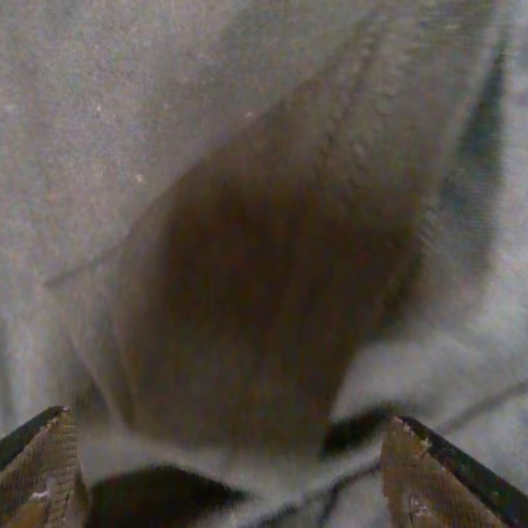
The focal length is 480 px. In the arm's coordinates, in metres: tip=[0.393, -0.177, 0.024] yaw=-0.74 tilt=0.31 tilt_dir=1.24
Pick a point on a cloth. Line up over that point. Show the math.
Cloth: at (28, 151)
Spot straight below the gripper: (244, 377)
Gap right in the picture ≈ -0.057 m
Gap up in the picture ≈ 0.056 m
Picture right, in the arm's axes = (cos(yaw), sin(yaw)) = (cos(-0.74), sin(-0.74)) = (0.738, -0.674)
Picture up, in the arm's axes = (-sin(yaw), cos(yaw)) = (0.674, 0.738)
Move = gap right · picture right + gap up · picture up = -0.057 · (0.738, -0.674) + 0.056 · (0.674, 0.738) = (-0.004, 0.080) m
Target = tip + move = (0.393, -0.177) + (-0.004, 0.080) = (0.389, -0.097) m
Length of the move = √((-0.004)² + 0.080²) = 0.080 m
Already lined up (within 0.02 m)? 0.080 ≥ 0.02, so no
